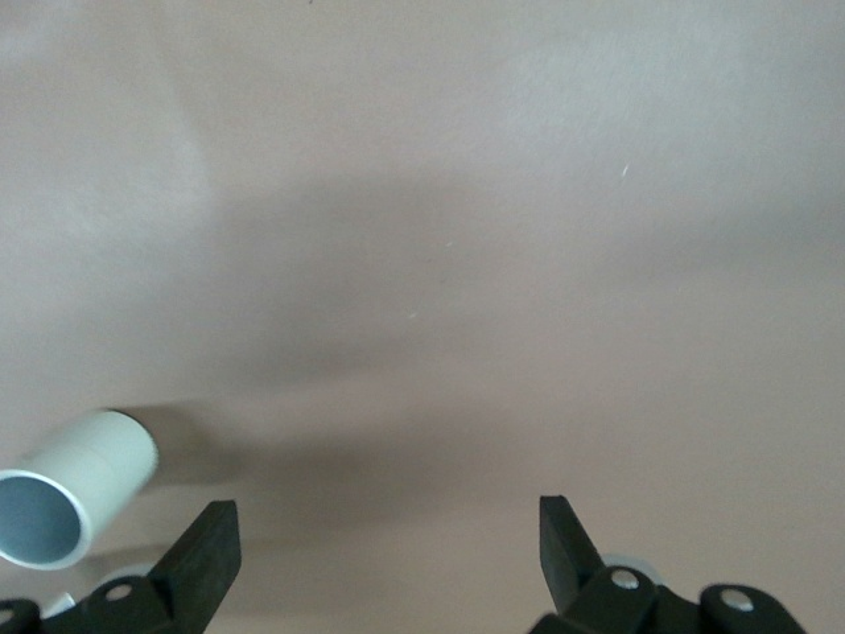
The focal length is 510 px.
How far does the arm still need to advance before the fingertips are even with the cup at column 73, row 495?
Around 16.8 cm.
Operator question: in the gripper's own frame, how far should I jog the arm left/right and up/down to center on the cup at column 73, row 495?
Left 22.3 cm, down 7.8 cm.
